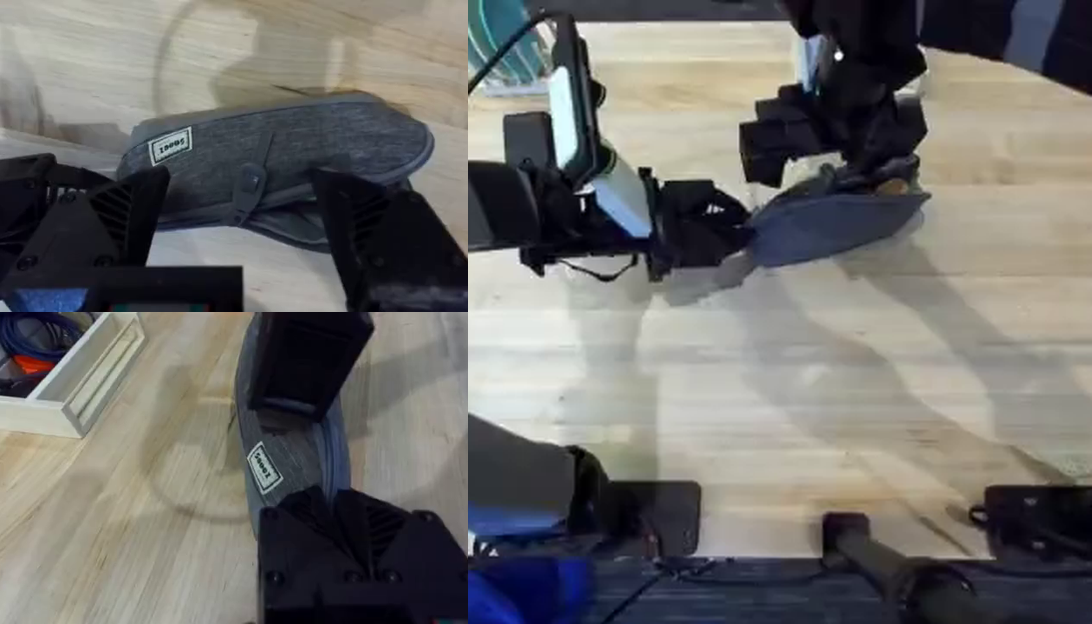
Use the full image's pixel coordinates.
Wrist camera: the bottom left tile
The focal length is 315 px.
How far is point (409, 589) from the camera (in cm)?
8.9
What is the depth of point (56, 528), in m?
0.265
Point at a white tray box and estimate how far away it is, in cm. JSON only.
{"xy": [69, 376], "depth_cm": 33.9}
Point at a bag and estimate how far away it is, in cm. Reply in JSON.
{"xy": [295, 460], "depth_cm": 22.4}
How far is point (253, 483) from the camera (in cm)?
24.3
